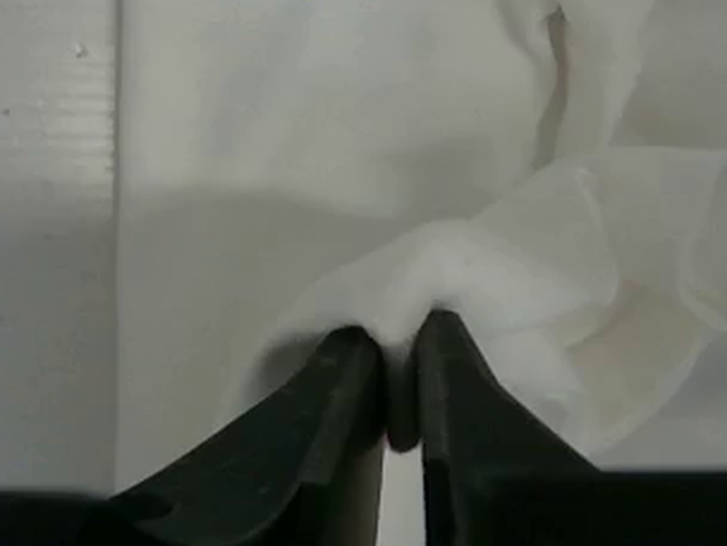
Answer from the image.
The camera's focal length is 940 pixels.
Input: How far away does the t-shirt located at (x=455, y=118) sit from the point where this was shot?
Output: 245 mm
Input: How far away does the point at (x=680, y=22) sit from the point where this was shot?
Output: 266 mm
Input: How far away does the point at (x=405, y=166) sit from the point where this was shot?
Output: 242 mm
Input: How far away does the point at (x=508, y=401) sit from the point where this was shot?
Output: 103 mm
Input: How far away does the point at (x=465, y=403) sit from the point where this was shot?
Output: 99 mm
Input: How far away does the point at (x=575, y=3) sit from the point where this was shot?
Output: 252 mm
